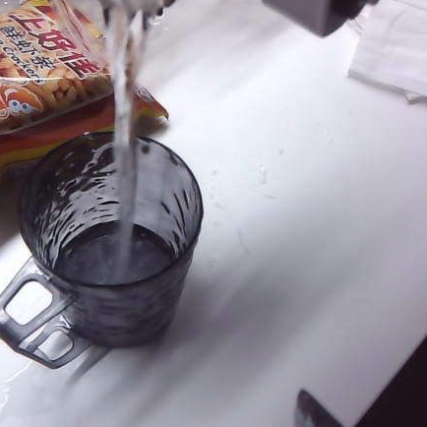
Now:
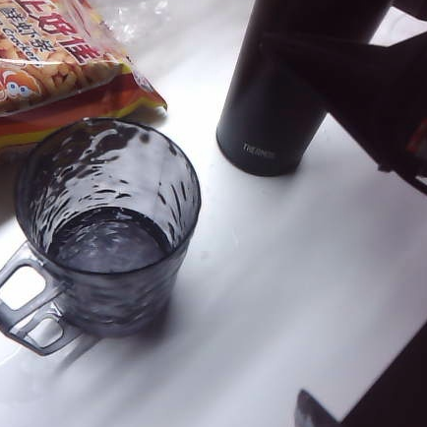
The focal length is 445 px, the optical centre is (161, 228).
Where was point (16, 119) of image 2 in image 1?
[19, 136]
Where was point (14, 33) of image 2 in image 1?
[14, 52]
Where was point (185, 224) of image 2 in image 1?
[189, 232]
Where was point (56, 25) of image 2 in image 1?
[55, 41]
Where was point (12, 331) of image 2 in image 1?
[21, 345]
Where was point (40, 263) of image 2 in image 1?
[46, 277]
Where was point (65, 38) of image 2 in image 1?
[64, 54]
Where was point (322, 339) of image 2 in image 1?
[332, 342]
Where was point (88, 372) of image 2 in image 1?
[98, 383]
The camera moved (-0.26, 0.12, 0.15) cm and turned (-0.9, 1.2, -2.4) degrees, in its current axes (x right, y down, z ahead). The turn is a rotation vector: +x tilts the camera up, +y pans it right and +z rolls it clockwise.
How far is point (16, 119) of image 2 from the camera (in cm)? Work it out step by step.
In image 1: (19, 136)
Lens distortion: small
Corrected for the turn = (19, 136) rotated by (0.9, -1.2, 2.4) degrees = (12, 122)
Disparity in x = 12 - 16 = -4 px, too small to triangulate
Estimated depth ≈ 25.8 cm
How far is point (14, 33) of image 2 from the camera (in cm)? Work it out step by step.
In image 1: (14, 52)
Lens distortion: small
Corrected for the turn = (14, 52) rotated by (0.9, -1.2, 2.4) degrees = (10, 36)
Disparity in x = 10 - 14 = -4 px, too small to triangulate
Estimated depth ≈ 27.0 cm
